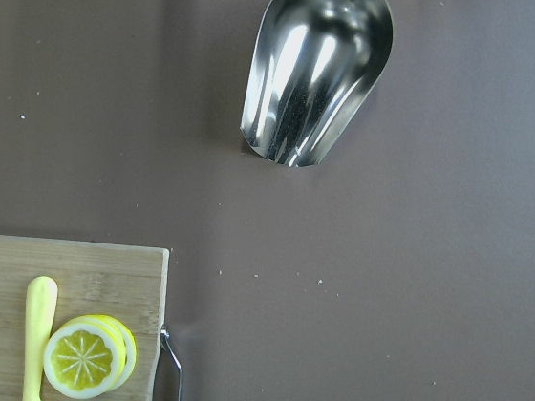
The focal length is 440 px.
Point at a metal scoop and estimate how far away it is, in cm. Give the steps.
Pixel: (325, 32)
Edge pixels: (257, 37), (384, 65)
Span in the image = sqrt((384 - 257)^2 + (65 - 37)^2) = 130 px
Physical span ≈ 9.6 cm
Distance = focal length * physical span / span in the image = 440 * 9.6 / 130 = 32.5 cm
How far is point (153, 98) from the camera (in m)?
0.36
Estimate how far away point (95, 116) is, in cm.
36.3
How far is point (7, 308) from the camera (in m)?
0.34
